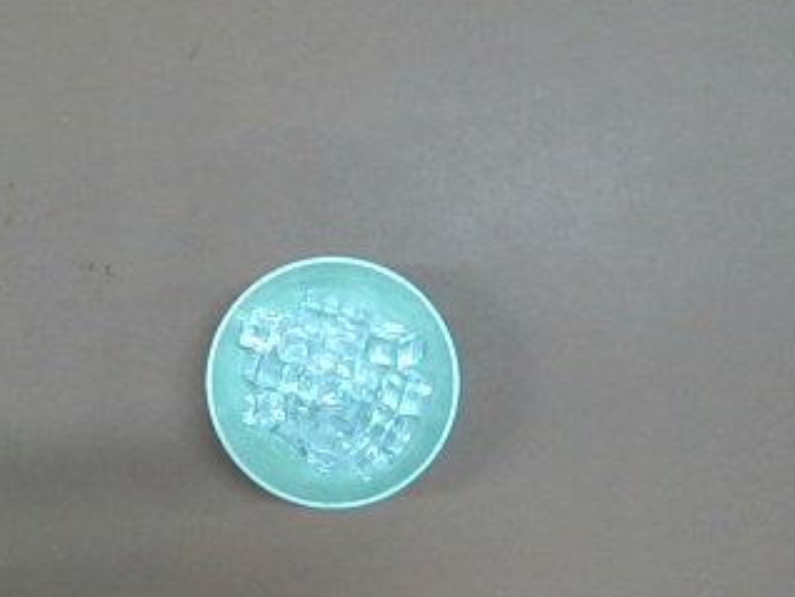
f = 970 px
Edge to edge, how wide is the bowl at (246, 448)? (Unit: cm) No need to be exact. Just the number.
14
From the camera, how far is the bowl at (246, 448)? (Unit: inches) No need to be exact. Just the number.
21
